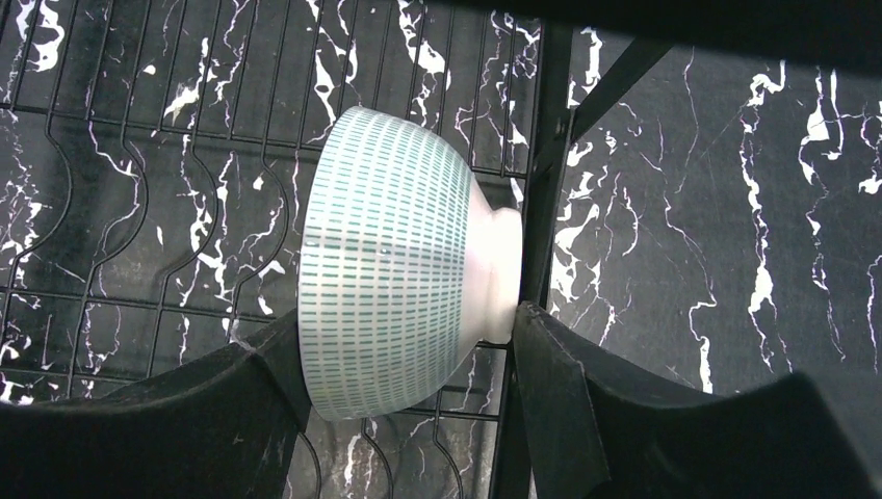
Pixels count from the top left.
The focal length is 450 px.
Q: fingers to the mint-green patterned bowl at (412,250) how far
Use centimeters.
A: around 3.3 cm
